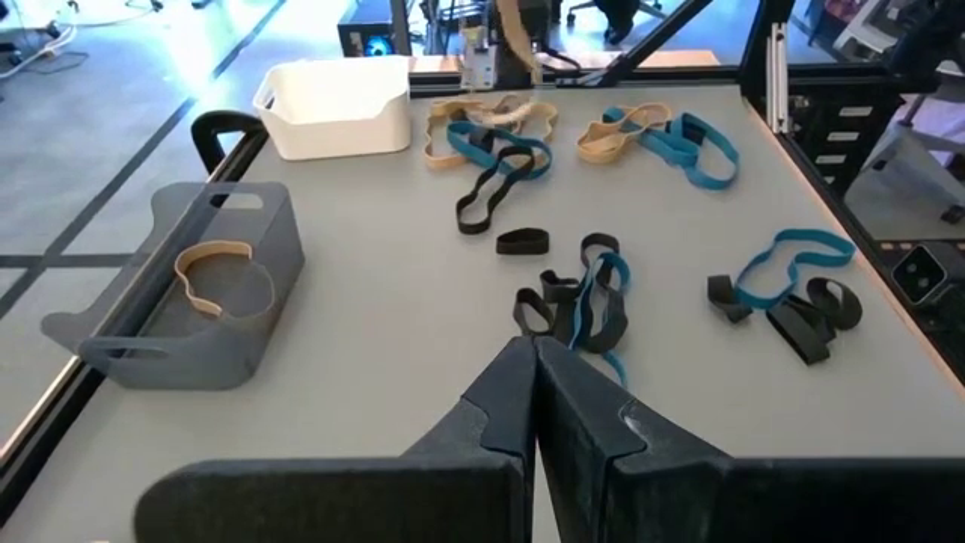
camera depth of the dark grey basket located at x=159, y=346 - 14.0 inches
the dark grey basket sideways correction - Left 9.9 inches
